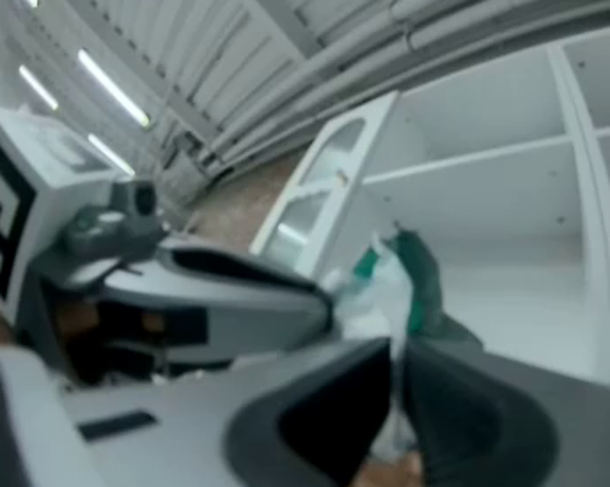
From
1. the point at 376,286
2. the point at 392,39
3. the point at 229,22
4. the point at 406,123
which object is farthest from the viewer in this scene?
the point at 229,22

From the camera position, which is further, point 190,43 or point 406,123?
point 190,43

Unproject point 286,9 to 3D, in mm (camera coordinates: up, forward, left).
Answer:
(1460, 1393, 227)

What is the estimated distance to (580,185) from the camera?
18.5 centimetres

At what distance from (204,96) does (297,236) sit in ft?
9.231

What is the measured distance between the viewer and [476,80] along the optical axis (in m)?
0.449

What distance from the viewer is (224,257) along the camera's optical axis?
0.176 meters

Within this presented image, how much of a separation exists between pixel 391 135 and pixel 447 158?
0.819ft

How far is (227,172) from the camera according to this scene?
11.283 feet

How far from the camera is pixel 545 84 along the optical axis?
0.351m

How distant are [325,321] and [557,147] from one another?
354mm

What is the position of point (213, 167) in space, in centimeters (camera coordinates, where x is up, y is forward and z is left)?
(81.5, 300.5, 104.0)

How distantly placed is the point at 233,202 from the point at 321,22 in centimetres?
160.6

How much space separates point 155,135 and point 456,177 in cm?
486.1

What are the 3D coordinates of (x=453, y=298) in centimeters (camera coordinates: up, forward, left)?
(-12.0, 48.4, -29.1)

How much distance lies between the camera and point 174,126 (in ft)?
11.657

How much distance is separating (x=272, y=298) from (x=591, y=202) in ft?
1.011

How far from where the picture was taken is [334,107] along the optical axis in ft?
4.961

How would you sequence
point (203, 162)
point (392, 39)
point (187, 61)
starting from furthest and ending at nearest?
point (203, 162) > point (187, 61) > point (392, 39)

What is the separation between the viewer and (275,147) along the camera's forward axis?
2.313 meters

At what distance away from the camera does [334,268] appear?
18.49 inches

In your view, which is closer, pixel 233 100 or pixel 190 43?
pixel 190 43

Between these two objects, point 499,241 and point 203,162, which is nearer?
point 499,241
